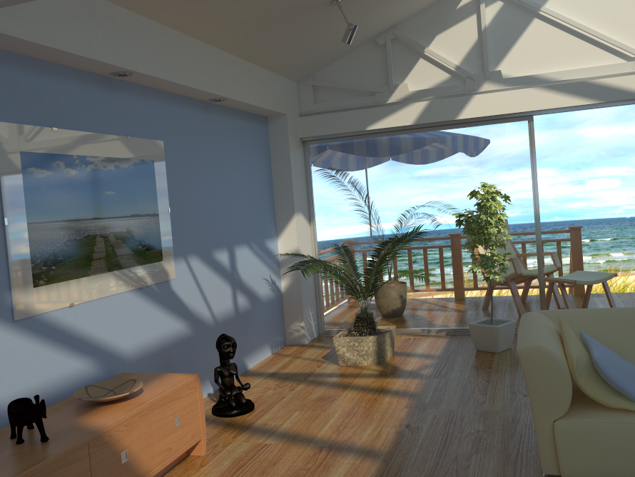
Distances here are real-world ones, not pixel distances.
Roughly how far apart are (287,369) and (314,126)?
7.86ft

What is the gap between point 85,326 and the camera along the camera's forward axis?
347 cm

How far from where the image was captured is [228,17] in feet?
14.1

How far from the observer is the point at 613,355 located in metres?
2.97

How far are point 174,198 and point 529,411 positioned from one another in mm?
2683

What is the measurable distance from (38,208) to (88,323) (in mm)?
709

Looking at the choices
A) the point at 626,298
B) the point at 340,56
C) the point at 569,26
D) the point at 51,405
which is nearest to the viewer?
the point at 51,405

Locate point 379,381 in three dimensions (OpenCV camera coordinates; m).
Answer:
(0.46, 1.05, 4.67)

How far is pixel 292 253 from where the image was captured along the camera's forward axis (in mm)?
5498

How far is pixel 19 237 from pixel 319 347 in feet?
11.1

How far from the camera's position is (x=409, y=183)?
19.9ft

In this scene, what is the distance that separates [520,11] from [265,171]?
2709 millimetres

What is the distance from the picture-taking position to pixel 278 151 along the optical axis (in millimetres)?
6022

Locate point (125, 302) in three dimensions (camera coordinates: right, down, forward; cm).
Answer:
(-115, 38, 382)

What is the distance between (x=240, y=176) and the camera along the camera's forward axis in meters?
5.39

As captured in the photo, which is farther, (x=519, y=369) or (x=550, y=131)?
(x=550, y=131)

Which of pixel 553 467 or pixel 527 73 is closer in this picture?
pixel 553 467

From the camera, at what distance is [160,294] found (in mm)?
4171

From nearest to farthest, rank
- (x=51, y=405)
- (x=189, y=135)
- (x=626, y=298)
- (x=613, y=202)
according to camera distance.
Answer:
(x=51, y=405), (x=189, y=135), (x=626, y=298), (x=613, y=202)

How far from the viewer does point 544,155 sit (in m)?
11.7

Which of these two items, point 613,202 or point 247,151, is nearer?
point 247,151

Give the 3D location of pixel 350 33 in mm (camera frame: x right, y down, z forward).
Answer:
(254, -1568, 4806)

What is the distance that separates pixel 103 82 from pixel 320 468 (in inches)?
98.2
